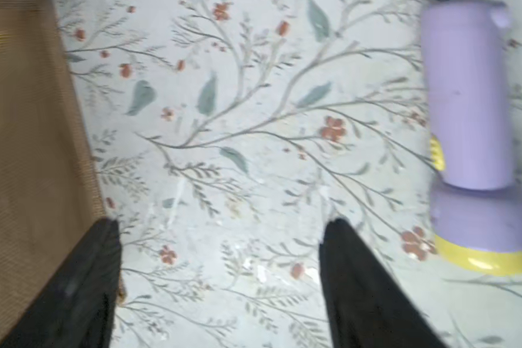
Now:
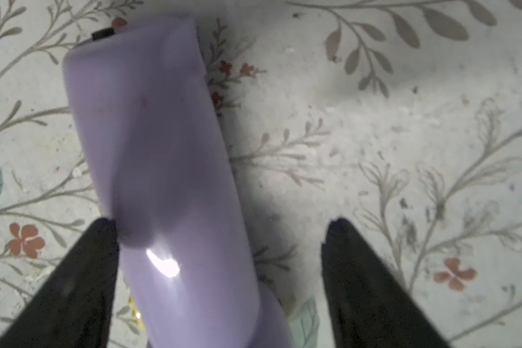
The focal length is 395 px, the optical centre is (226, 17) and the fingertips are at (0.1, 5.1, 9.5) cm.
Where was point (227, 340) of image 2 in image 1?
[493, 173]
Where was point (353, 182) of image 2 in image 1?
out of view
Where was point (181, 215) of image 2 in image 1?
[482, 91]
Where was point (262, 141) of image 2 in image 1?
[514, 89]
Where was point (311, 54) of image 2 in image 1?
out of view
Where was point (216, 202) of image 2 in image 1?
[499, 95]
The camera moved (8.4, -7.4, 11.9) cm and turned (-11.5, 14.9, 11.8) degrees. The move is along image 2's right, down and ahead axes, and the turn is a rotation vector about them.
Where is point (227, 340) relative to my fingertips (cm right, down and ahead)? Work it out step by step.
Match in image 1: (493, 173)
Lens distortion: small
Corrected for the turn = (493, 173) rotated by (11.5, -14.9, -11.8) degrees = (370, 36)
Disparity in y = 36 - 340 = -304 px
Pixels from centre = 36 - 17 = 19 px
Depth = (focal length * move down - pixels from centre * move ahead) / disparity = (395 * (-7.4) - 19 * 11.9) / (-304) = (-2923 - 226.1) / (-304) = -3149.1 / (-304) = 10.4 cm
Right of the camera ~ 0.0 cm
Down from the camera ~ 7.9 cm
Offset = (right, down, depth) - fingertips = (0.0, 7.9, 10.4) - (0.1, 5.1, 9.5) = (-0.1, 2.8, 0.9) cm
Between the fingers? no
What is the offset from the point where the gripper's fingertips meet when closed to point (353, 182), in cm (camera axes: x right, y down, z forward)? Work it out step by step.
Match in image 1: out of view, so can't triangulate
Estimated depth ~ 12.7 cm
Right of the camera ~ 4.1 cm
Down from the camera ~ 4.9 cm
Offset = (right, down, depth) - fingertips = (4.1, 4.9, 12.7) - (0.1, 5.1, 9.5) = (4.0, -0.2, 3.2) cm
Between the fingers? no
